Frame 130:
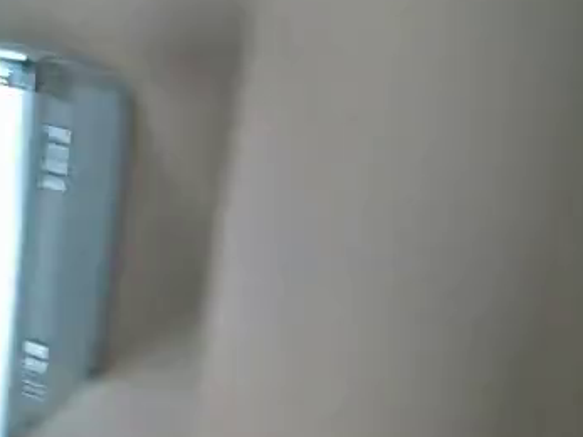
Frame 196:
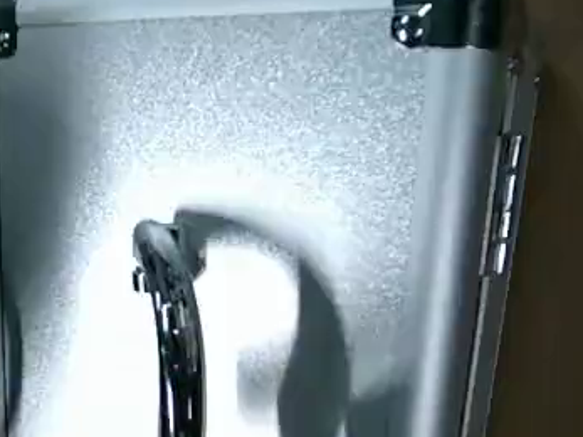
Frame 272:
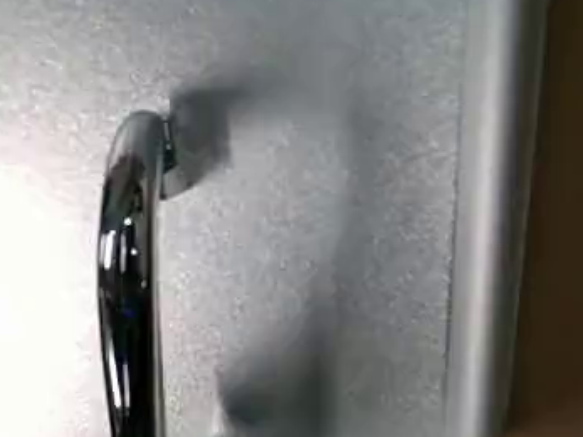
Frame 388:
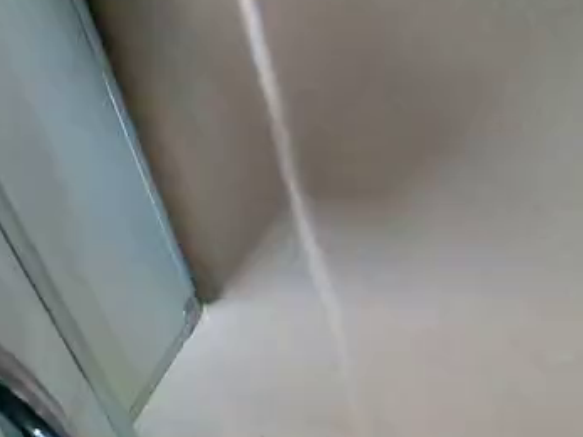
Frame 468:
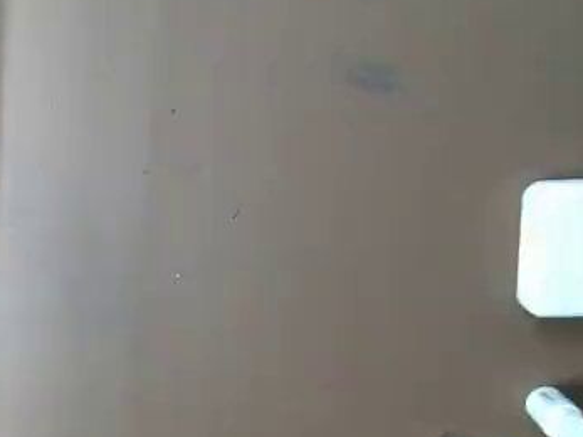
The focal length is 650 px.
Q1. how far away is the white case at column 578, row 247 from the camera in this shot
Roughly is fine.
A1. 545 millimetres.

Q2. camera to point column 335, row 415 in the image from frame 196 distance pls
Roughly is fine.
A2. 169 millimetres.

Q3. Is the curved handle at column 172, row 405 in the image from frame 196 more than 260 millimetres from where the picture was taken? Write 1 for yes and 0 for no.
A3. 0

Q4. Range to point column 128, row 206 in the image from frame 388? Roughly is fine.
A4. 303 millimetres.

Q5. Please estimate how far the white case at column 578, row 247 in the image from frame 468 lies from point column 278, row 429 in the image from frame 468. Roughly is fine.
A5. 294 millimetres.

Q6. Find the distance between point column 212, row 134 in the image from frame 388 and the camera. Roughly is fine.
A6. 302 millimetres.

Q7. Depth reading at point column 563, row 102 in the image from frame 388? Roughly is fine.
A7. 244 millimetres.

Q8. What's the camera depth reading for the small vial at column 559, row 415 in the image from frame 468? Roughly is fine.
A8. 560 millimetres.

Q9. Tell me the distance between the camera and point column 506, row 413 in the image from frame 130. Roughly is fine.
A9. 487 millimetres.

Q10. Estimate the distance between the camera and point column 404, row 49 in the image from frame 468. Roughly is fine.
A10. 544 millimetres.

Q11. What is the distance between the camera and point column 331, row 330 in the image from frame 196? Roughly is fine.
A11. 166 millimetres.

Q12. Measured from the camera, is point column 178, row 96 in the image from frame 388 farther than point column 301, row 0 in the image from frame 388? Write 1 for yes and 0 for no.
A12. 1

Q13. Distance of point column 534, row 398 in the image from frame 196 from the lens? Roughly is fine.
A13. 301 millimetres.

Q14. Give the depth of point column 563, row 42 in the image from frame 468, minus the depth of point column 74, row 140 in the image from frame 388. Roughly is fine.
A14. 282 millimetres.

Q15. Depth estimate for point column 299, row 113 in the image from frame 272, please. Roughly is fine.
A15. 161 millimetres.

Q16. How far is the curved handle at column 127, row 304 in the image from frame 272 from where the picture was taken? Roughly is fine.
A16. 116 millimetres.

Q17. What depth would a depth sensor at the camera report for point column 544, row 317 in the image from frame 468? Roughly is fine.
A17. 586 millimetres.

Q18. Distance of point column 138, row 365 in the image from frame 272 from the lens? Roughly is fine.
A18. 118 millimetres.

